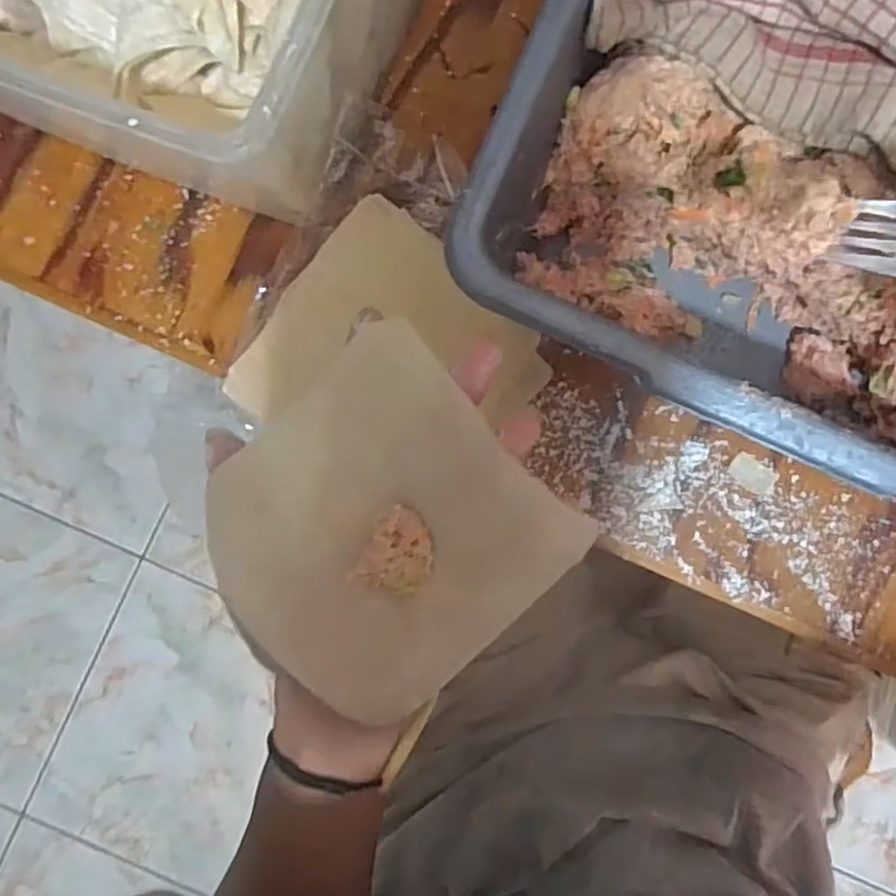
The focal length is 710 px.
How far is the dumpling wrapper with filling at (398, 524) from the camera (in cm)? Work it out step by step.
Endpoints: (249, 647), (488, 424)
Physical size ≈ 12.7 cm
Apparent size = √((488 − 249)² + (647 − 424)²) = 327 px
Depth = focal length × physical size / apparent size = 710 × 12.7 / 327 = 27.6 cm
